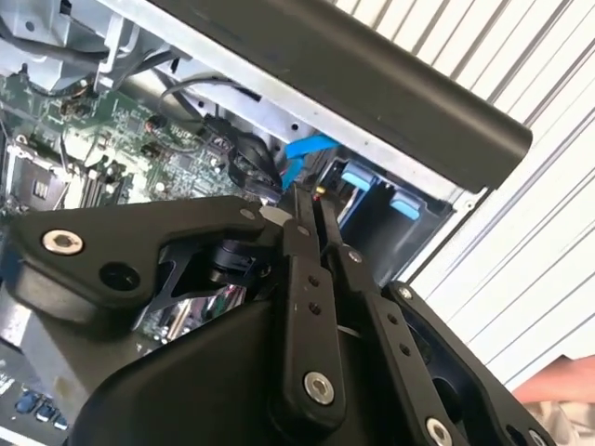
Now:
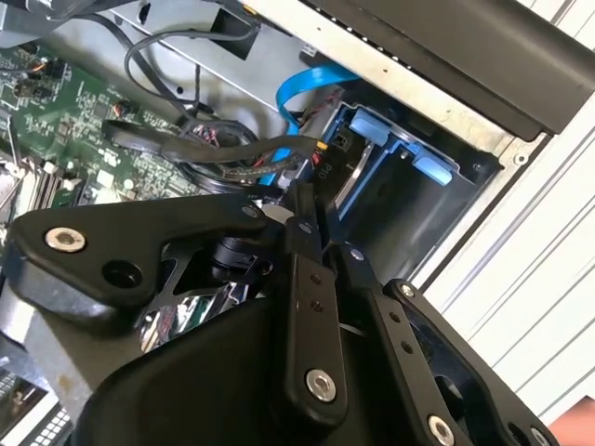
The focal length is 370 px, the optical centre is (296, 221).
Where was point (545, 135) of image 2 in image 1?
[486, 189]
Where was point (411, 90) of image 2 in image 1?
[386, 157]
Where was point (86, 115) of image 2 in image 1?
[121, 128]
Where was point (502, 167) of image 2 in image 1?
[456, 211]
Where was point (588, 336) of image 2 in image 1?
[556, 311]
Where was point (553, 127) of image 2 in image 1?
[492, 185]
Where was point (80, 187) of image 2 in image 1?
[118, 189]
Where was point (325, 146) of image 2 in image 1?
[323, 190]
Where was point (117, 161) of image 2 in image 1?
[149, 166]
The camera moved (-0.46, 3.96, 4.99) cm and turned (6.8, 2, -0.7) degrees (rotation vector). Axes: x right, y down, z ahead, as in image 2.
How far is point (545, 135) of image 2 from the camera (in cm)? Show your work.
Match in image 1: (486, 189)
Lens distortion: small
Corrected for the turn = (486, 189) rotated by (-6.8, -2, 0.7) degrees = (470, 235)
Parallax in y = 235 - 135 = 100 px
Pixels from centre = 235 - 221 = 14 px
Depth = (focal length * move down - pixels from centre * move ahead) / parallax = (370 * 3.96 - 14 * 4.99) / 100 = (1465.2 - 69.86) / 100 = 1395.34 / 100 = 14.0 cm
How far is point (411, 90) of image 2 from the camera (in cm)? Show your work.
Match in image 1: (386, 157)
Lens distortion: small
Corrected for the turn = (386, 157) rotated by (-6.8, -2, 0.7) degrees = (372, 203)
Parallax in y = 203 - 90 = 113 px
Pixels from centre = 203 - 221 = -18 px
Depth = (focal length * move down - pixels from centre * move ahead) / parallax = (370 * 3.96 - (-18) * 4.99) / 113 = (1465.2 - (-89.82)) / 113 = 1555.02 / 113 = 13.8 cm
